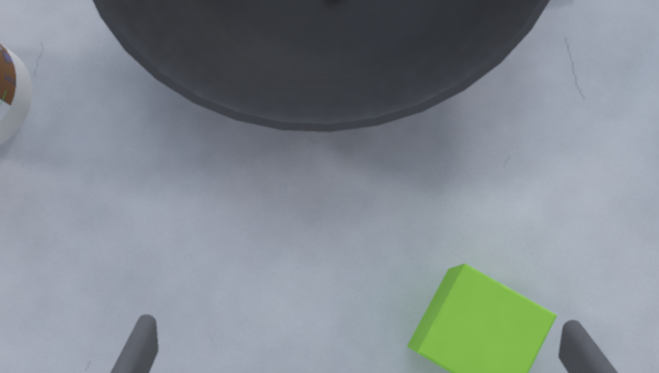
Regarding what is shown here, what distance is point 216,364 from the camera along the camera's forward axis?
0.856 ft

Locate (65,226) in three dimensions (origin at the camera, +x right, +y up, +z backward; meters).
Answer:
(-0.115, -0.018, -0.272)

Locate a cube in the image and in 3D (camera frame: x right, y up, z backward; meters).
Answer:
(482, 332), at (0.054, -0.052, -0.227)

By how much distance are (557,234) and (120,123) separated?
0.196 metres

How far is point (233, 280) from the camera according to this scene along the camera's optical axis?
0.267 metres

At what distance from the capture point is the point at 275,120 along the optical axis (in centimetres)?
21.6

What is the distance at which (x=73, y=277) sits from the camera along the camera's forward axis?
26.8cm

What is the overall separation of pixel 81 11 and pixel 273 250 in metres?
0.145

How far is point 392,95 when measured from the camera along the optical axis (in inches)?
9.87

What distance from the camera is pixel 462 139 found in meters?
0.277

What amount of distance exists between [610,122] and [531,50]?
4.6cm

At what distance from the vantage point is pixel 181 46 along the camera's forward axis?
25.6 centimetres

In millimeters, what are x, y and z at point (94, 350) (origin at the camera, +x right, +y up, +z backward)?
(-99, -69, -262)

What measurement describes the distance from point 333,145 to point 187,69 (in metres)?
0.072

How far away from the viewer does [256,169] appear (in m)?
0.276
